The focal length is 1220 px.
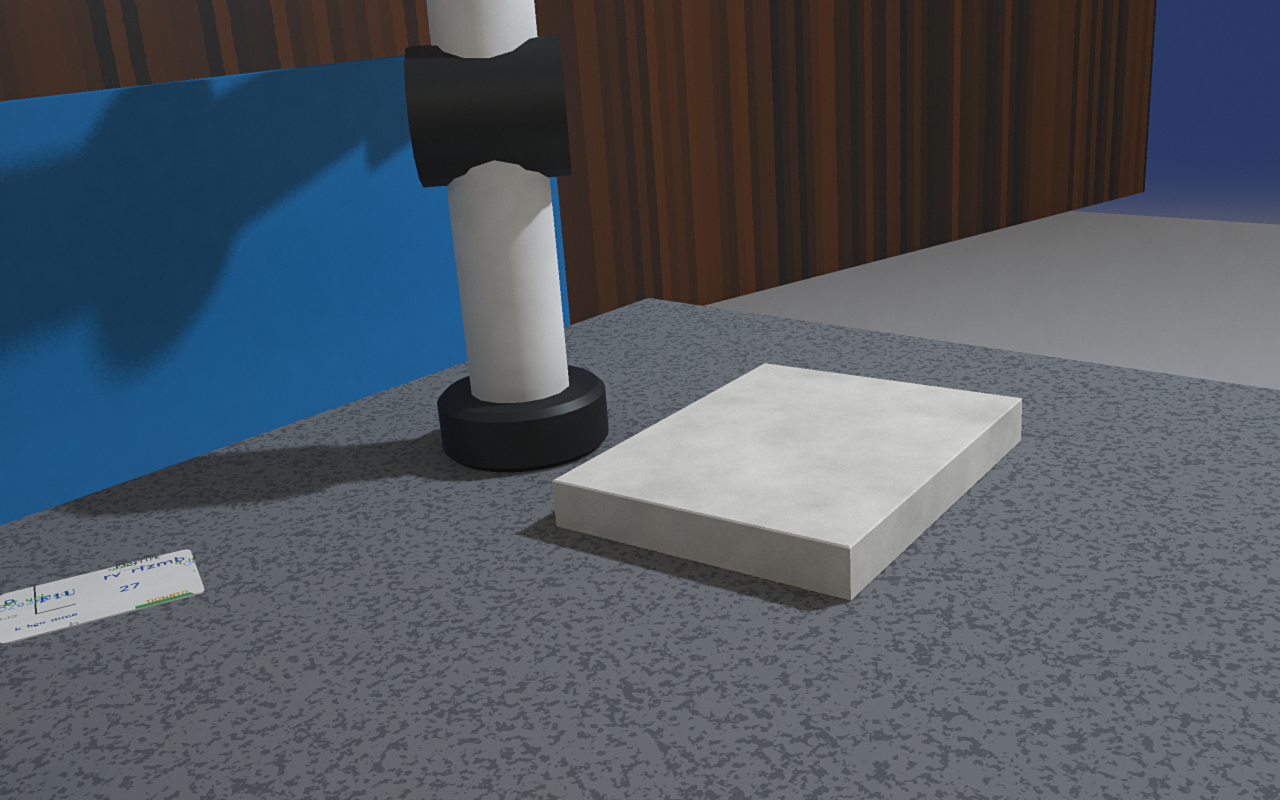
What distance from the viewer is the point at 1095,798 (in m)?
0.38

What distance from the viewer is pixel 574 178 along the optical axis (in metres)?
3.42

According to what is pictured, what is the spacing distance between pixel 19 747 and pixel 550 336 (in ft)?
1.09

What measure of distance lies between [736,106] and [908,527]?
3291 mm

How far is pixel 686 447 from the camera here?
62.2cm

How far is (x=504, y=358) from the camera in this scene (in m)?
0.67

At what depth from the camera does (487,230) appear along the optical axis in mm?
649

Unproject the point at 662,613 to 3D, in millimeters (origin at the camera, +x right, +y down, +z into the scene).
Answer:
(9, 90, 513)

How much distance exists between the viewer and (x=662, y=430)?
64.8 centimetres

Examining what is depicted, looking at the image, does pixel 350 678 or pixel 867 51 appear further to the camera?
pixel 867 51

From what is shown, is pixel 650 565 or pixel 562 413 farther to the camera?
pixel 562 413

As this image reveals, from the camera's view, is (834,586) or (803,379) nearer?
(834,586)

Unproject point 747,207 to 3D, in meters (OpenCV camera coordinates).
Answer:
(0.336, -0.602, 3.813)

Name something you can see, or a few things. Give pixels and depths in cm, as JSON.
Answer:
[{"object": "box", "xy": [793, 475], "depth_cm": 57.8}]

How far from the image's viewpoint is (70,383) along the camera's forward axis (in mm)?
781

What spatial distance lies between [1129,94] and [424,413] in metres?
4.71

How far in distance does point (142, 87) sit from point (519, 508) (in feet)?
1.30

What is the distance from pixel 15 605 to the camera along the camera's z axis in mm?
561
